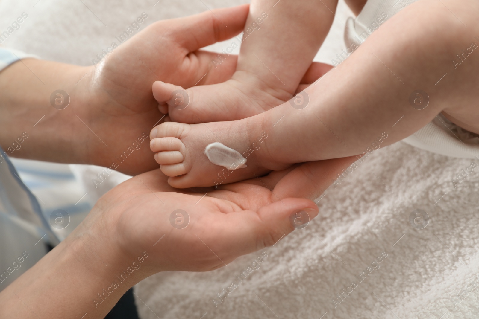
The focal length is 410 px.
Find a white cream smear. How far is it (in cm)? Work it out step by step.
Pixel: (224, 156)
Endpoints: (204, 148), (245, 165)
Size in the image = √((245 − 204)² + (165 − 148)²) = 44 px
Real size ≈ 2.6 cm
Depth = focal length × real size / size in the image = 410 × 2.6 / 44 = 24.2 cm
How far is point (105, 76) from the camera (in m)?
0.266
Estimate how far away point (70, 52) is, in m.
0.350
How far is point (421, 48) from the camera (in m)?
0.187
